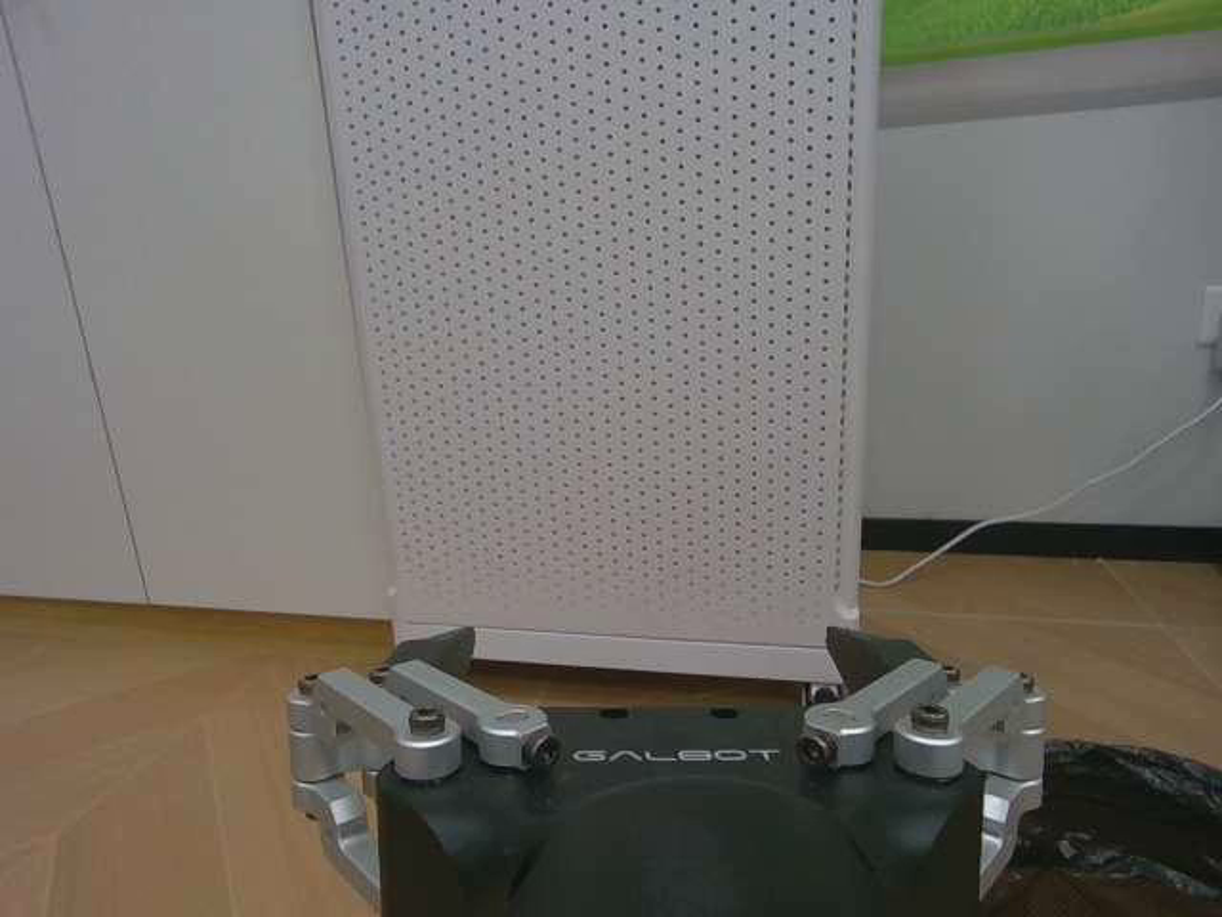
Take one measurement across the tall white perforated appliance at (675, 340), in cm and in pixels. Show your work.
Actual span ≈ 51.4 cm
Edges: (365, 340), (862, 340)
Span in the image = 862 - 365 = 497 px
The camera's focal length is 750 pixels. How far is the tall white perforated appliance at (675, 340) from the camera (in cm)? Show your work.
Distance from the camera = focal length · actual span / span in the image = 750 · 51.4 / 497 = 77.6 cm
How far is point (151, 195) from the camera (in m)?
0.86
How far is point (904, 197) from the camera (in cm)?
113.4
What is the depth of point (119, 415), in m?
0.96
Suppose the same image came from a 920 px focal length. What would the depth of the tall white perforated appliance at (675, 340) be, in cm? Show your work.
Distance from the camera = focal length · actual span / span in the image = 920 · 51.4 / 497 = 95.1 cm
